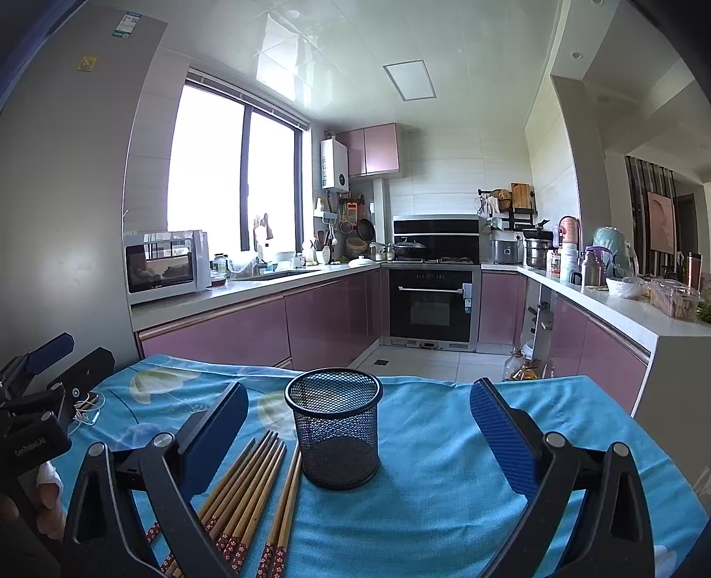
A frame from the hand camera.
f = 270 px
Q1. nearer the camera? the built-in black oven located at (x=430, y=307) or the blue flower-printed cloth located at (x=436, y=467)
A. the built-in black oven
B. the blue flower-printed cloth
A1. B

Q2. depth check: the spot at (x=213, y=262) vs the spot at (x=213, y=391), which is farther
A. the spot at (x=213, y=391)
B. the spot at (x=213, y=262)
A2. B

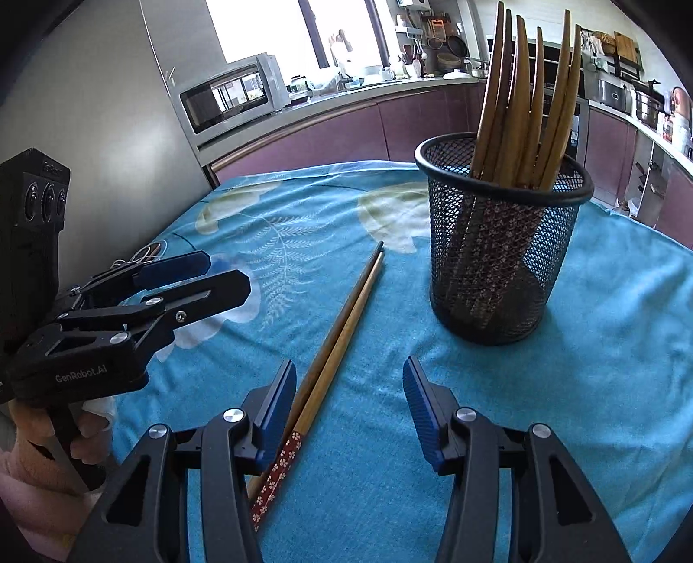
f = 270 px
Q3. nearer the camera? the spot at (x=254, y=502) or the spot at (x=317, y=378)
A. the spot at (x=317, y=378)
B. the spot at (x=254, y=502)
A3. B

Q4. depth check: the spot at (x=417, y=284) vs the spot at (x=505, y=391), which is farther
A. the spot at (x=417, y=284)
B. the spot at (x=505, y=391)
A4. A

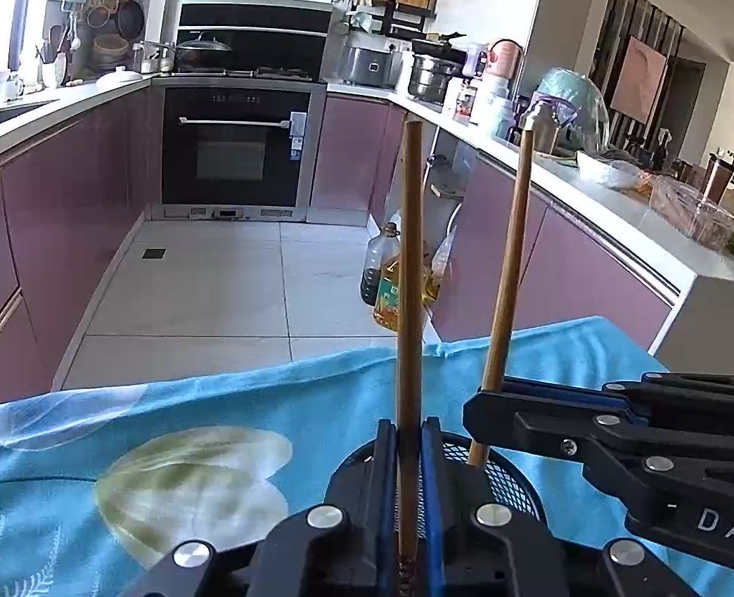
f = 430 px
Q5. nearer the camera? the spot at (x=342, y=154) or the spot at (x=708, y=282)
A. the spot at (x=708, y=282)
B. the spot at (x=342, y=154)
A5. A

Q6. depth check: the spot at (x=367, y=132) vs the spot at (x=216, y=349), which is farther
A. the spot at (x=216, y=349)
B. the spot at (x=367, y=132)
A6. B

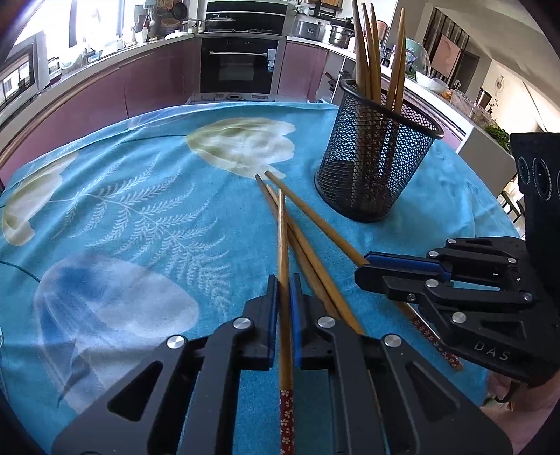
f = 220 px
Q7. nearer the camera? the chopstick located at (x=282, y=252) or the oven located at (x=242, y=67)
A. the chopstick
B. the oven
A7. A

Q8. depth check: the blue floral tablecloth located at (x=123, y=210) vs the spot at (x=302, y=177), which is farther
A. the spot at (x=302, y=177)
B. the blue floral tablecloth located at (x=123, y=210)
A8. A

